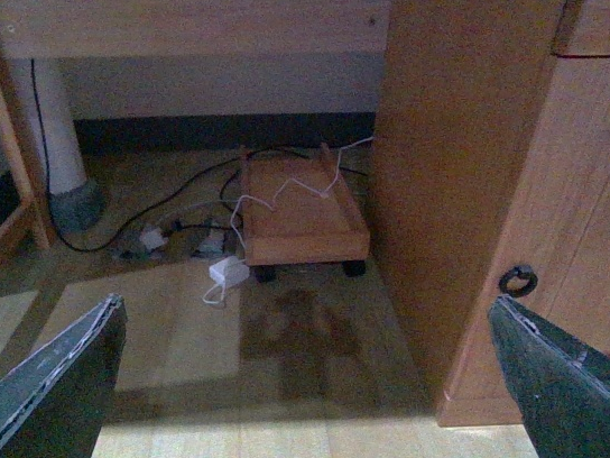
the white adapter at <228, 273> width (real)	7 cm
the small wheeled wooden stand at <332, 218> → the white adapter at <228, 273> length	29 cm
